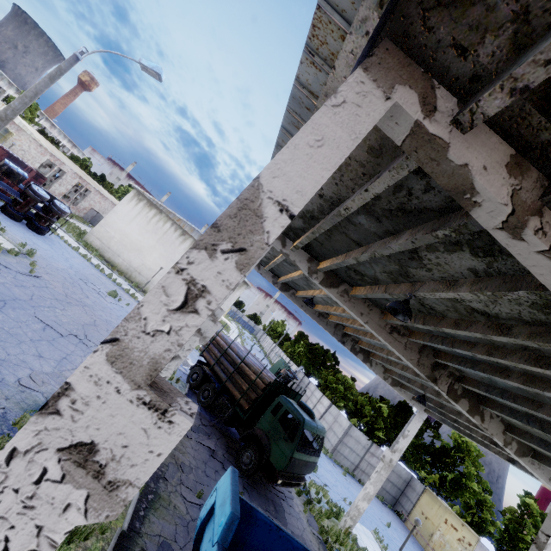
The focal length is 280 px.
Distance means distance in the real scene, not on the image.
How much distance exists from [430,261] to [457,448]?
36.5 metres

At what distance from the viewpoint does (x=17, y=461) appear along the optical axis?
1567 millimetres

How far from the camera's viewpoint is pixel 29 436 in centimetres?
159

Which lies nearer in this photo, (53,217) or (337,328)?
(337,328)

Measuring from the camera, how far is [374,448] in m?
27.7

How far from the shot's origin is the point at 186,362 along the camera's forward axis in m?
20.1

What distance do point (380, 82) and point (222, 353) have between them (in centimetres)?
1566

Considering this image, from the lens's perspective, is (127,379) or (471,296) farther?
(471,296)

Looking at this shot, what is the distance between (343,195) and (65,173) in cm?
4187

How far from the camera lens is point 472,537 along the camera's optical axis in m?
21.1

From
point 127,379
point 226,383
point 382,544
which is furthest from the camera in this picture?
point 382,544

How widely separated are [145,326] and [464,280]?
4710 millimetres

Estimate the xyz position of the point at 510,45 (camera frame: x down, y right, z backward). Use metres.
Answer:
(-1.53, 1.56, -1.83)

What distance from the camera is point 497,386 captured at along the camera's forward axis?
7551mm

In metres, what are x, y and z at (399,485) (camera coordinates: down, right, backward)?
(21.20, 12.49, -27.86)

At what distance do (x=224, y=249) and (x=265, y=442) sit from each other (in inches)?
506

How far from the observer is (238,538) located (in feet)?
16.3

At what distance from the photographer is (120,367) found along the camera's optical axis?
1689 mm

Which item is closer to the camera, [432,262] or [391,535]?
[432,262]

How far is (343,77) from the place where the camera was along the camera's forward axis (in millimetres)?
2434

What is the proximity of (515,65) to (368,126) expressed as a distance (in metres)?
0.92

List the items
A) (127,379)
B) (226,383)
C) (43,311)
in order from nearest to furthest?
(127,379), (43,311), (226,383)

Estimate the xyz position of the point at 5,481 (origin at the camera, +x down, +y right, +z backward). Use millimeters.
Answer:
(1161, -1519, -1551)
